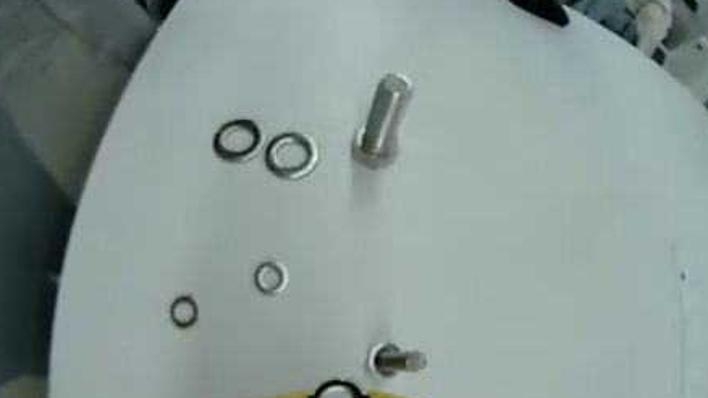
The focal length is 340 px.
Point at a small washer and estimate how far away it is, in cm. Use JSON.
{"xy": [291, 139], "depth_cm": 22.7}
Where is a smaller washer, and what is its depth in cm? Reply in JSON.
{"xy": [270, 277], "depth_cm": 19.6}
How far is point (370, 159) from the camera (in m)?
0.218
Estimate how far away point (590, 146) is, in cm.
26.0
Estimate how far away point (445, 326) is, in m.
0.195
